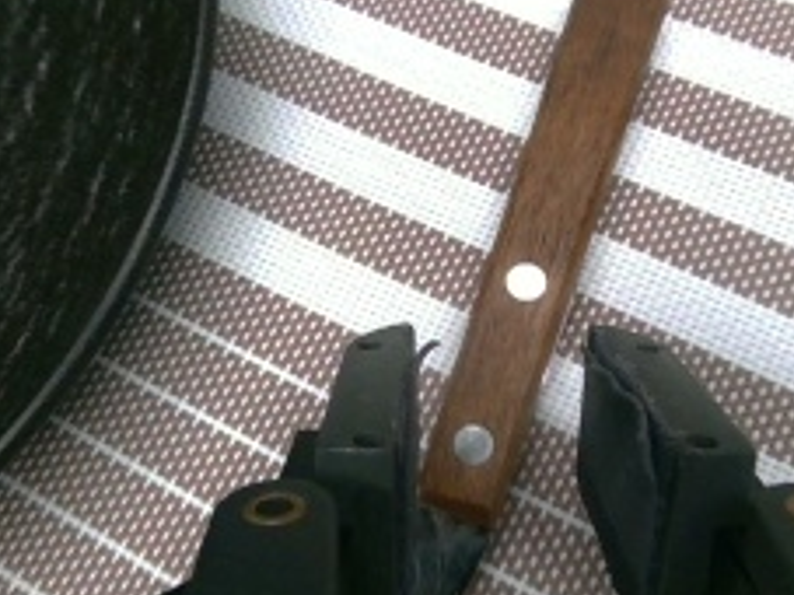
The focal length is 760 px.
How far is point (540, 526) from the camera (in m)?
0.120
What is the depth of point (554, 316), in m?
0.122
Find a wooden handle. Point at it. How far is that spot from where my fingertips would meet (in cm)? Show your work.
Where the fingertips would meet: at (499, 415), depth: about 11.2 cm
Wooden handle: at (557, 197), depth: about 12.6 cm
Forward = object depth - fingertip depth = 12.6 - 11.2 = 1.4 cm
Right of the fingertips: about 1.1 cm
Down from the fingertips: about -3.5 cm
Distance = sqrt(forward^2 + right^2 + down^2) = sqrt(1.4^2 + 1.1^2 + (-3.5)^2) = 3.9 cm
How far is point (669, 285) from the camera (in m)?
0.129
